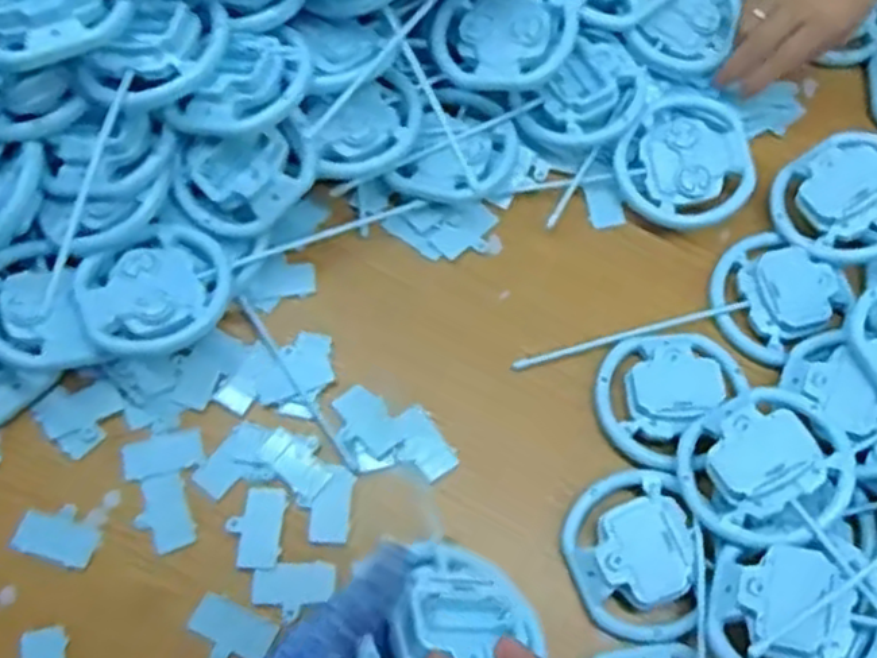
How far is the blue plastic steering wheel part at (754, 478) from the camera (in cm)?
56.8
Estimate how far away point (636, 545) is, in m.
0.555
